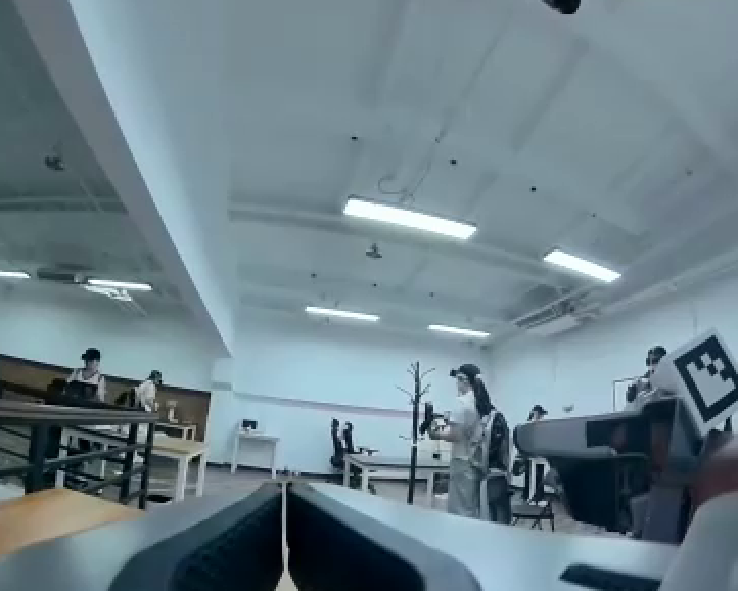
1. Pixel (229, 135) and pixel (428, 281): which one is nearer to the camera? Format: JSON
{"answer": "pixel (229, 135)"}
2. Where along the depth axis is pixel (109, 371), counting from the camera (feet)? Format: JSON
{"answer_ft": 14.0}
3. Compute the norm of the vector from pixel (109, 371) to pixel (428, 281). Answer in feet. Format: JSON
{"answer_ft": 19.7}
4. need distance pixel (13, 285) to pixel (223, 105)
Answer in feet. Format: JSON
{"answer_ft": 21.2}
